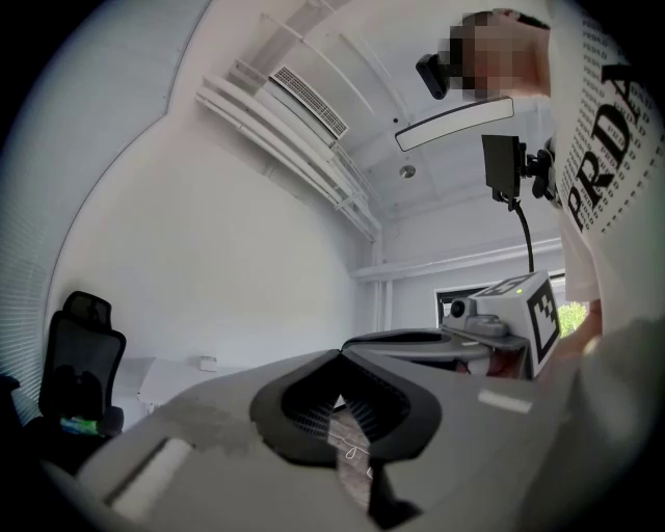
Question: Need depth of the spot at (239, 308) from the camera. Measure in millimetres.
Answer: 1232 millimetres.

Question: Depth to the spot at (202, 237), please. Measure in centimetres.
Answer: 106.6 centimetres.

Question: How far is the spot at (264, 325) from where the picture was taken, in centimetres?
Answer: 137.6 centimetres.

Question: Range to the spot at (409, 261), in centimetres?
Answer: 193.1 centimetres.

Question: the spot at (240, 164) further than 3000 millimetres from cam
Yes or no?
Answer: No.

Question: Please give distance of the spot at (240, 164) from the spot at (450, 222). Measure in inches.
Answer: 115.7 inches.

